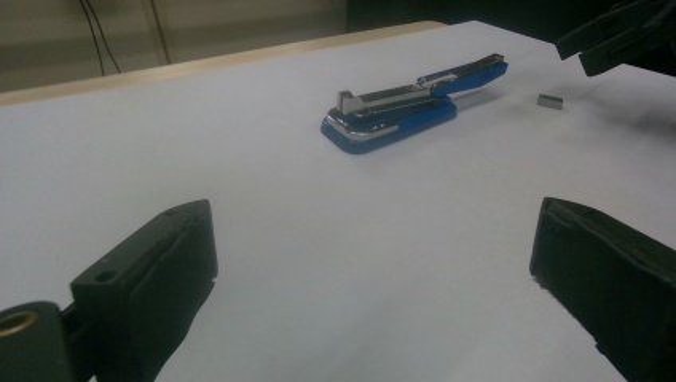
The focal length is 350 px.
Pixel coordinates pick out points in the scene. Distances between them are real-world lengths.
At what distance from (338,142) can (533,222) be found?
0.157 metres

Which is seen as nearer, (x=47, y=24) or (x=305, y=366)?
(x=305, y=366)

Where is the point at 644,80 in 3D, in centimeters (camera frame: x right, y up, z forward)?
(39.1, 14.2, 43.9)

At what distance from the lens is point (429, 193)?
0.253 meters

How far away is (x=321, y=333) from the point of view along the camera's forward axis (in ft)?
0.555

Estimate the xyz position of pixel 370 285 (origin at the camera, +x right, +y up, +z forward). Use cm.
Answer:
(1.8, -5.2, 19.1)

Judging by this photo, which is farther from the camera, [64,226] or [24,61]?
[24,61]

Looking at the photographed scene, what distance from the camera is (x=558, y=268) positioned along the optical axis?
0.083 m

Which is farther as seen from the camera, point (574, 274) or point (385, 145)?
point (385, 145)

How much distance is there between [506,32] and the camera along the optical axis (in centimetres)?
57.1

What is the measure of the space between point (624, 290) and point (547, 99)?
36.6 centimetres

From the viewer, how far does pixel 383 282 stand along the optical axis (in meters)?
0.193

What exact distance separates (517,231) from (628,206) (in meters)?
0.100

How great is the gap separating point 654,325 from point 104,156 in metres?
0.323

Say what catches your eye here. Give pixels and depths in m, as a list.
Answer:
- stapler (399, 115): 0.309 m

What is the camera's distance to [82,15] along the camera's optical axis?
1.110 metres

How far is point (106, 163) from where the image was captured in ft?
0.869

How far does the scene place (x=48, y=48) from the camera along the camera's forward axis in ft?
3.599
